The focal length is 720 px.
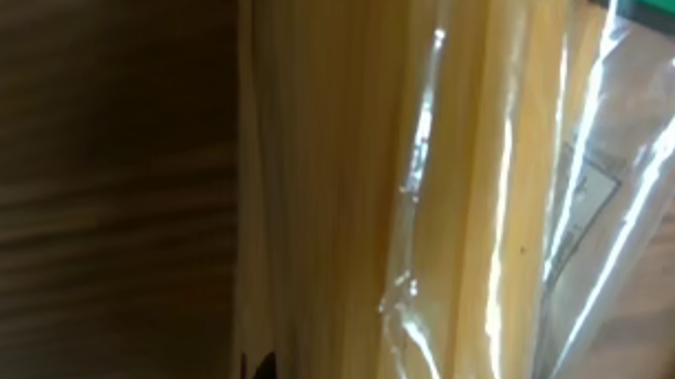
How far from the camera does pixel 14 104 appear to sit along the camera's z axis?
16.8 cm

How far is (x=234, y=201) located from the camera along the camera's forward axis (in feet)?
0.60

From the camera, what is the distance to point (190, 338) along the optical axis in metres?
0.19

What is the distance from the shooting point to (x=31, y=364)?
0.19 m

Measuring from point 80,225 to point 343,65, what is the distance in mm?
138

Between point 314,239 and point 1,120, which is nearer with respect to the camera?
point 314,239

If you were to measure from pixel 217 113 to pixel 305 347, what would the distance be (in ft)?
0.40

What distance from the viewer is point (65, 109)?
0.17 metres

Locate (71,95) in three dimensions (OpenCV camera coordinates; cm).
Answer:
(-6.1, -2.2, 16.9)

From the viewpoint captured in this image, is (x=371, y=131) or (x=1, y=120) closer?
(x=371, y=131)

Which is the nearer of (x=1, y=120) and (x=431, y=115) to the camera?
(x=431, y=115)

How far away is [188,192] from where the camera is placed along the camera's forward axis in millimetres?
181

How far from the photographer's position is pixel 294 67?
0.202 ft

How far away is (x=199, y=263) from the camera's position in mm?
187

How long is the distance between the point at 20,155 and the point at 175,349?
0.208 feet

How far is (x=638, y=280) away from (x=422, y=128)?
176 mm

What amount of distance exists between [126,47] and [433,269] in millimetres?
130

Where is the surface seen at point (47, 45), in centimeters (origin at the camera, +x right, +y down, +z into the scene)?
(-6.5, -3.3, 16.4)

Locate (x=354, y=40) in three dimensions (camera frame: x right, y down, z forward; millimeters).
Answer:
(1, -12, 58)

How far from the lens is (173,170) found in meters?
0.18
